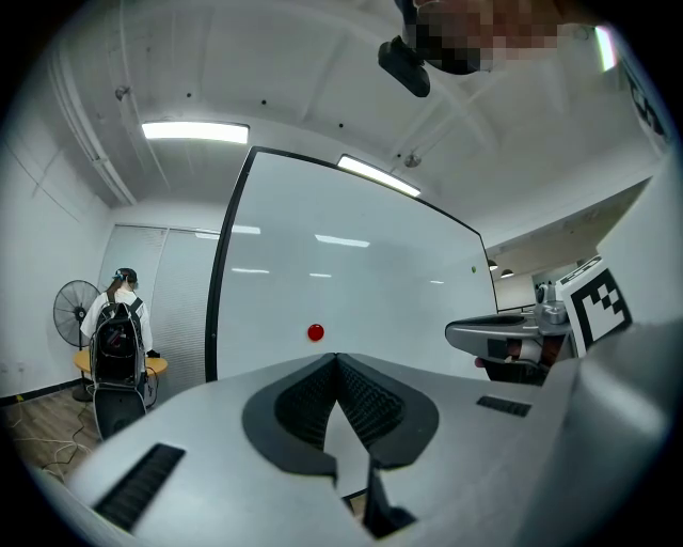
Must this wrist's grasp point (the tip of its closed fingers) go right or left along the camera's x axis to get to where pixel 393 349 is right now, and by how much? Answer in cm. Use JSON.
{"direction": "right", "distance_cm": 11.5}

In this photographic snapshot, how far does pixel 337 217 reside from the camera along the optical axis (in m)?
0.375

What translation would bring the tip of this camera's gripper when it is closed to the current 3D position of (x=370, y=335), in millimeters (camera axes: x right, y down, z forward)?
(58, 80, 218)

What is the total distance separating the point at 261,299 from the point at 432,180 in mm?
3573

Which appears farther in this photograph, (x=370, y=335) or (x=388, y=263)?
(x=388, y=263)

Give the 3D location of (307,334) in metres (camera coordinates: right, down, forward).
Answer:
(-0.059, 0.111, 0.279)

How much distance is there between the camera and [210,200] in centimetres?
182.9

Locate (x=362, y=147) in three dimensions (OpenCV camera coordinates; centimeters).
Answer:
(33.1, -188.5, 204.0)

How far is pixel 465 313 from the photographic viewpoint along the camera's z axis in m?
0.506

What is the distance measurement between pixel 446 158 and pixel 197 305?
4289 millimetres

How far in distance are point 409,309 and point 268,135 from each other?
255.6cm

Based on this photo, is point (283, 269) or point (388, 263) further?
point (388, 263)

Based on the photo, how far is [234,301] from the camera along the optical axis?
0.244m

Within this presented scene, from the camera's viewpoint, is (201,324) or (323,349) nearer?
(323,349)

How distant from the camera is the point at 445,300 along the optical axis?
46.5 cm

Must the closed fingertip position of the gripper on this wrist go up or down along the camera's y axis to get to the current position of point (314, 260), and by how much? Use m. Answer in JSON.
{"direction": "up", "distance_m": 0.081}

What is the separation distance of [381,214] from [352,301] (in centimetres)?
27.1

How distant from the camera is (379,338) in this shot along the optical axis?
33.5 cm

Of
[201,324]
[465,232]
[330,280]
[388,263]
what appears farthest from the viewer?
[201,324]

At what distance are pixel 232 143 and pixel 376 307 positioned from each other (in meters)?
2.732

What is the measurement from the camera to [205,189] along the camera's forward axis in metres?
1.817

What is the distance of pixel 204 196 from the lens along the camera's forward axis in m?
1.794

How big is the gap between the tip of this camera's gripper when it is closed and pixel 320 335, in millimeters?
193

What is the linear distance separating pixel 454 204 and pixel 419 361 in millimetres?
3872

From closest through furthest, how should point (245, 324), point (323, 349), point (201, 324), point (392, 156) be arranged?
point (245, 324) → point (323, 349) → point (201, 324) → point (392, 156)

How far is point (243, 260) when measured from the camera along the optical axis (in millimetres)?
268

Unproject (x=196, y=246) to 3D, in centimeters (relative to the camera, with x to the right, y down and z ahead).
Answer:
(-181.3, -35.0, 163.0)
